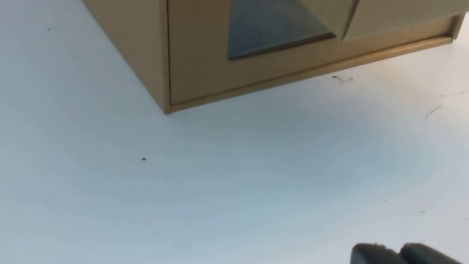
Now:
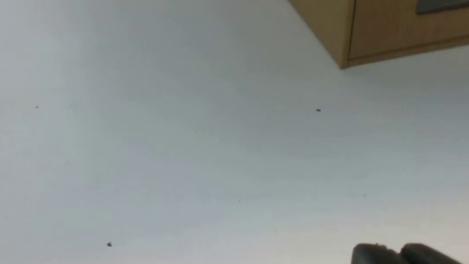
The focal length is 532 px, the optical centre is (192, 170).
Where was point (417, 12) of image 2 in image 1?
[229, 58]
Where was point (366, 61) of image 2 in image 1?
[189, 106]
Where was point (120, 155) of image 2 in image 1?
out of view
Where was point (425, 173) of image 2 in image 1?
[245, 216]
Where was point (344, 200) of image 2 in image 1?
[171, 254]
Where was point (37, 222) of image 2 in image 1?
out of view
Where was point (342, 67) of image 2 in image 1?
[166, 112]
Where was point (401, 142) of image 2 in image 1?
[223, 187]
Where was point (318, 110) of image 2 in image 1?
[145, 158]
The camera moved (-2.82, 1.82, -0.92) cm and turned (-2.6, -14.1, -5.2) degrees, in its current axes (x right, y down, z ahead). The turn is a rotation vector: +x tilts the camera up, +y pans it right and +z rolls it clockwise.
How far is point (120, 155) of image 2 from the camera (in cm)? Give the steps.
In image 1: out of view, so can't triangulate
Estimated depth ~ 35.7 cm
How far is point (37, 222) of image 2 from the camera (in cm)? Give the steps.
In image 1: out of view, so can't triangulate
Estimated depth ~ 31.9 cm
